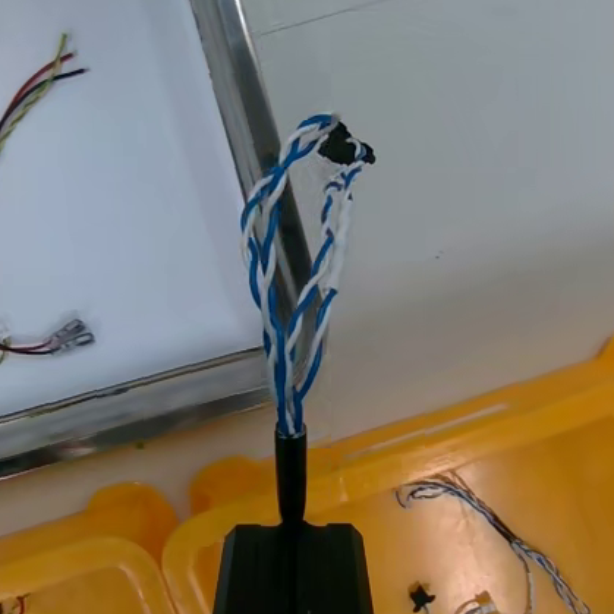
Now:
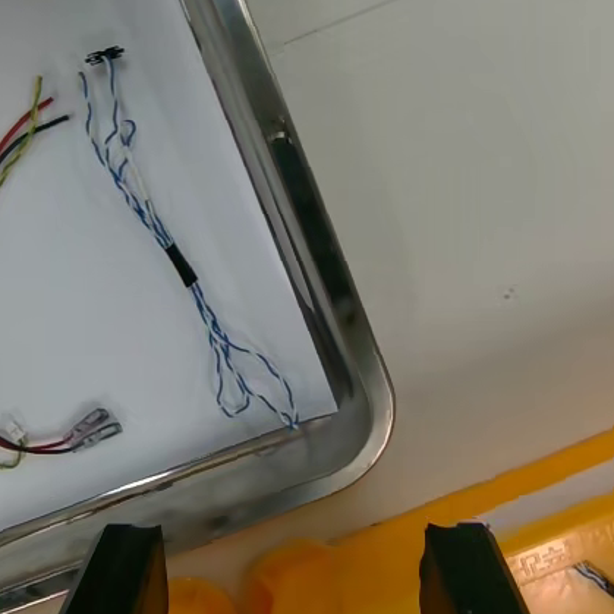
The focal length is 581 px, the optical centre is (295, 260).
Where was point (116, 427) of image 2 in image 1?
[90, 337]
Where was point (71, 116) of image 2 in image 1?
[86, 70]
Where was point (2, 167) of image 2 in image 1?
[22, 105]
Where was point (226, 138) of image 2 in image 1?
[212, 103]
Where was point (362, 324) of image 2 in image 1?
[306, 262]
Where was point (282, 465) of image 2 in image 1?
[228, 381]
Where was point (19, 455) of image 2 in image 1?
[3, 354]
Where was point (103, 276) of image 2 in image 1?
[96, 206]
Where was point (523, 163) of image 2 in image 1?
[452, 152]
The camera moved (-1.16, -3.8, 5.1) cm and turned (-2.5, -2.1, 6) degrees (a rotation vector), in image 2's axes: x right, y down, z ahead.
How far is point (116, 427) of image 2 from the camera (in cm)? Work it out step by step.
Same point in image 1: (90, 337)
Lens distortion: small
With the camera's turn undone = (90, 337) rotated by (2.5, 2.1, -6) degrees = (122, 330)
Disparity in y = 330 - 427 = -97 px
Pixels from centre = 330 - 260 = 70 px
Depth = (focal length × move down - pixels from centre × move ahead) / disparity = (581 × (-3.8) - 70 × 5.1) / (-97) = (-2207.8 - 357) / (-97) = -2564.8 / (-97) = 26.4 cm
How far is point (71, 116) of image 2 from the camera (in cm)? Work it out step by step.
Same point in image 1: (86, 70)
Lens distortion: small
With the camera's turn undone = (86, 70) rotated by (2.5, 2.1, -6) degrees = (87, 66)
Disparity in y = 66 - 116 = -50 px
Pixels from centre = 66 - 260 = -194 px
Depth = (focal length × move down - pixels from centre × move ahead) / disparity = (581 × (-3.8) - (-194) × 5.1) / (-50) = (-2207.8 - (-989.4)) / (-50) = -1218.4 / (-50) = 24.4 cm
